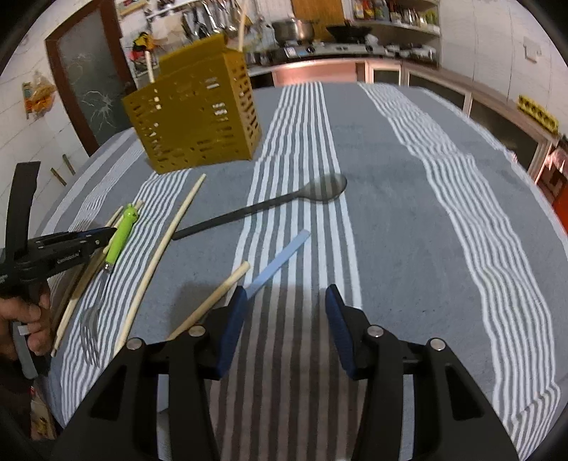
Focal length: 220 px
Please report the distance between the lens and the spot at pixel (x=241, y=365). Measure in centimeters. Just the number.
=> 11.0
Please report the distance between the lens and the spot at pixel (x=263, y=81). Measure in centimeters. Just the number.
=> 94.6
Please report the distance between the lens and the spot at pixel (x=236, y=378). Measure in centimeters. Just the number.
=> 10.4
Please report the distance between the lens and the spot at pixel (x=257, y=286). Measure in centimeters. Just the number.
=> 14.0
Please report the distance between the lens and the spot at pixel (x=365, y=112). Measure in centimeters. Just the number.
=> 29.6
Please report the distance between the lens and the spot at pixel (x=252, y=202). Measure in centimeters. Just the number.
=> 19.6
